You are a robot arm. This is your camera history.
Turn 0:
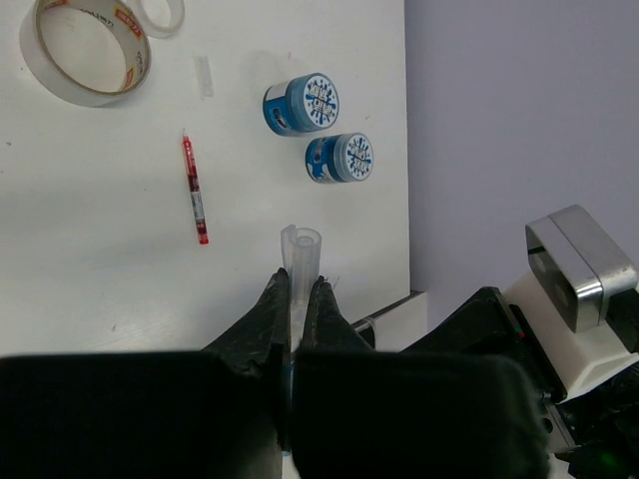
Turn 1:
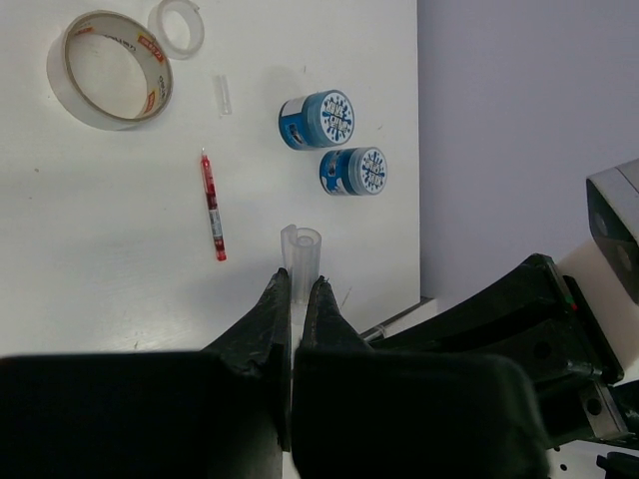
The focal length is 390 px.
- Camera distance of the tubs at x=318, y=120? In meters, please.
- The camera is 0.44m from the tubs at x=318, y=120.
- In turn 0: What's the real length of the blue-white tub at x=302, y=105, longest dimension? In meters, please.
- 0.09m end to end.
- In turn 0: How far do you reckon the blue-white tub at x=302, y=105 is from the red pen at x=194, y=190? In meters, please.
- Estimated: 0.15m.
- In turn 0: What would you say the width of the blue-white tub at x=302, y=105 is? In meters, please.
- Approximately 0.06m.
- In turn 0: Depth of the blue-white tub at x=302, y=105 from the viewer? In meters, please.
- Estimated at 0.44m.
